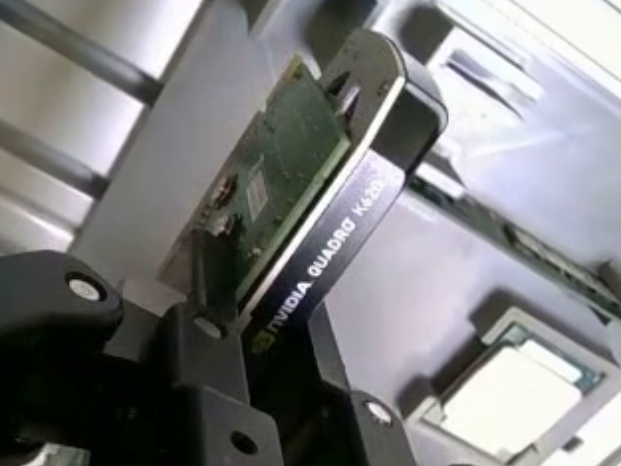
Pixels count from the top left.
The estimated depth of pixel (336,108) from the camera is 0.136 meters.
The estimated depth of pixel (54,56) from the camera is 0.252 meters.
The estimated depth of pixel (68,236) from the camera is 0.281 meters.
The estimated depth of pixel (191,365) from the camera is 0.102 meters.
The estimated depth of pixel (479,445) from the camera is 0.313 meters.
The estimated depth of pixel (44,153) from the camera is 0.265 meters.
